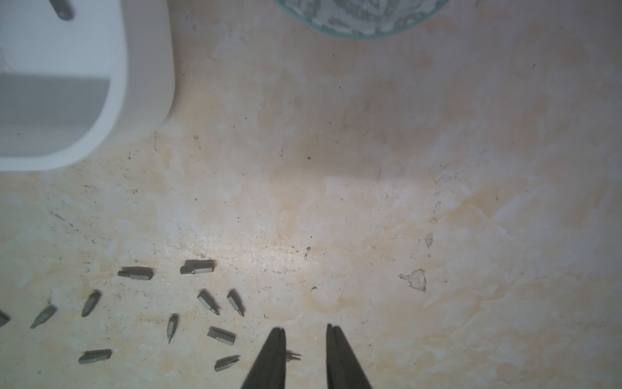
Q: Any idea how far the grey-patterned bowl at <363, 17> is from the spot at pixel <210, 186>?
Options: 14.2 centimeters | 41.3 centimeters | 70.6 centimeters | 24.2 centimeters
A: 14.2 centimeters
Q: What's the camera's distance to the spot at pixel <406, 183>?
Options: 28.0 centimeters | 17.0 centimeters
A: 17.0 centimeters
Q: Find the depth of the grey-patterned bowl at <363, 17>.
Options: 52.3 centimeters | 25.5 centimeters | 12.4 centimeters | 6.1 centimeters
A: 12.4 centimeters
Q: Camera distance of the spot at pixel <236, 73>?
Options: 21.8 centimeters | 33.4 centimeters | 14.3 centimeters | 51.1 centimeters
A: 14.3 centimeters
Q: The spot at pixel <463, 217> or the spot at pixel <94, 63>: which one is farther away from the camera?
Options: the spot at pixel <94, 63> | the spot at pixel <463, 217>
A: the spot at pixel <463, 217>
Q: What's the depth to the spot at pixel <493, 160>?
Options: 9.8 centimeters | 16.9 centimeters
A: 16.9 centimeters
